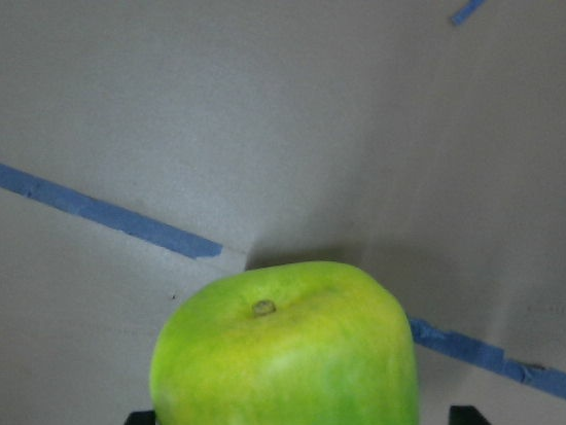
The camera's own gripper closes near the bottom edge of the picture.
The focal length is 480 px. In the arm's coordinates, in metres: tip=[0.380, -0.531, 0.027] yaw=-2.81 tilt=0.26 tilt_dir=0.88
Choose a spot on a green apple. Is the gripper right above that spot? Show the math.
Green apple: at (284, 383)
Spot straight below the gripper: (312, 371)
Gap right in the image ~ 0.002 m
Gap up in the image ~ 0.035 m (measured parallel to the ground, though from here the point appears below the landing spot)
Image right, in the arm's axes = (cos(yaw), sin(yaw)) = (cos(-2.81), sin(-2.81)) = (-0.946, -0.326)
Image up, in the arm's axes = (-sin(yaw), cos(yaw)) = (0.326, -0.946)
Move = gap right * image right + gap up * image up = 0.002 * (-0.946, -0.326) + 0.035 * (0.326, -0.946) = (0.010, -0.034) m
New position = tip + move = (0.380, -0.531) + (0.010, -0.034) = (0.390, -0.565) m
Distance to move = sqrt(0.010**2 + (-0.034)**2) = 0.035 m
Lined up (within 0.02 m)? 0.035 >= 0.02, so no
